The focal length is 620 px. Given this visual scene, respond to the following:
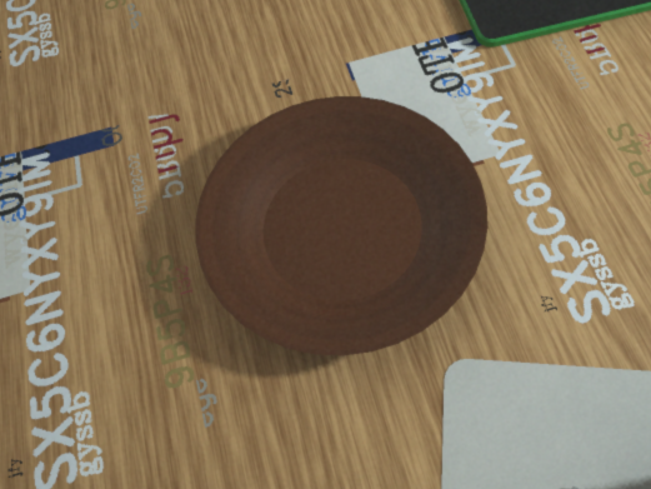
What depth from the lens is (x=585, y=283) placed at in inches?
14.76

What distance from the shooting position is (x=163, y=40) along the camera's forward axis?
49.5 centimetres

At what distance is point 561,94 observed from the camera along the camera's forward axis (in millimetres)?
437

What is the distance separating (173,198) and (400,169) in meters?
0.156

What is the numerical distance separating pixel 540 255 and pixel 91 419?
0.288m

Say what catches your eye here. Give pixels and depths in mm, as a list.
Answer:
- plate [341,225]: 404 mm

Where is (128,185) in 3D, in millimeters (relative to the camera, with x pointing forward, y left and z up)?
(439, 137, 41)

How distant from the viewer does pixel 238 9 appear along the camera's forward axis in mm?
503

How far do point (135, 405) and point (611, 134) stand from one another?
0.355m

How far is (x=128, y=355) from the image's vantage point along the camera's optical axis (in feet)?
1.261

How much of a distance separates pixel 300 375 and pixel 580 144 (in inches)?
9.60

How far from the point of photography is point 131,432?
0.364m

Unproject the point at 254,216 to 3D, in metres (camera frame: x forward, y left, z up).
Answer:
(0.410, 0.047, 0.018)

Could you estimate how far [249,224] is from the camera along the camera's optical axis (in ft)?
1.334

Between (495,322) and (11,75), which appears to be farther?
(11,75)

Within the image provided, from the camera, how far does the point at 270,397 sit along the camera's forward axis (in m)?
0.364
